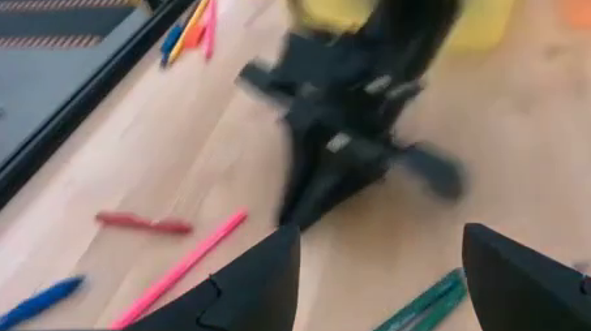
To approach the long pink pencil at column 161, row 287 from the side away from the blue pen at column 33, row 305, do I come in from the left or right, in the camera view?
right
Turned a quarter turn clockwise, would the long pink pencil at column 161, row 287 sit above the blue pen at column 33, row 305 in the picture?
no
